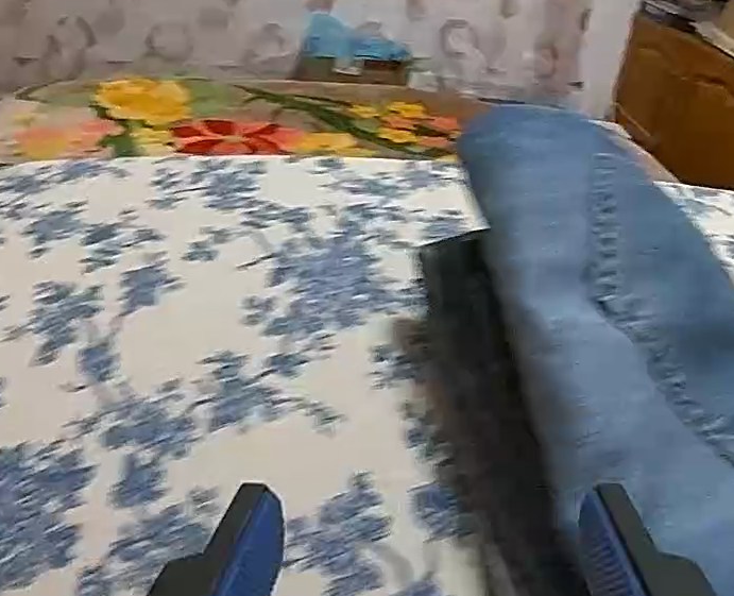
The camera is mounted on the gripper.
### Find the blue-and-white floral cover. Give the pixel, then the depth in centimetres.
(x=100, y=348), 26.3 cm

